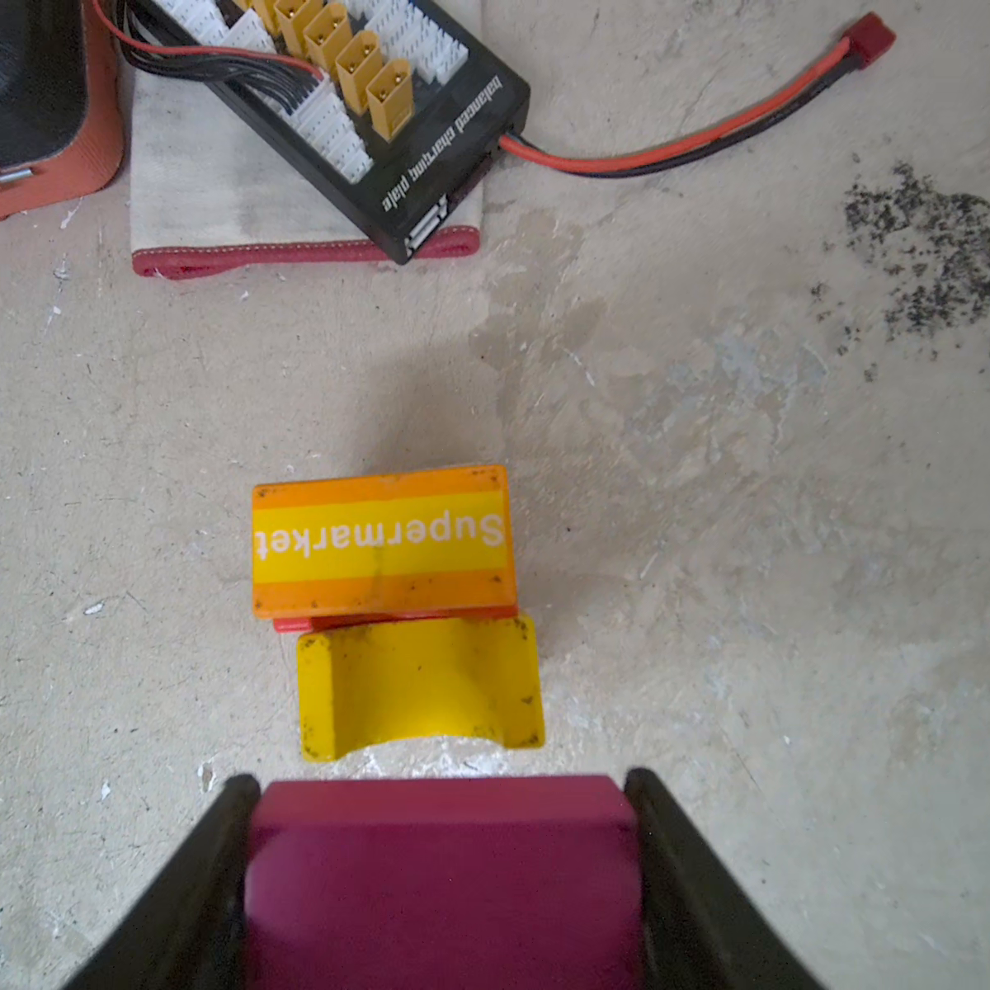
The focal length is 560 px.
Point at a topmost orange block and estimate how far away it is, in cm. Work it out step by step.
Location: (392, 544)
Edges: (253, 555), (512, 535)
Span in pixels = sqrt((512 - 253)**2 + (555 - 535)**2) = 260 px
True span ~ 5.7 cm
Distance = focal length * true span / span in pixels = 560 * 5.7 / 260 = 12.3 cm
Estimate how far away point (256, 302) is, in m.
0.213
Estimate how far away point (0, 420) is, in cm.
22.0
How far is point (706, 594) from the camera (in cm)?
18.3
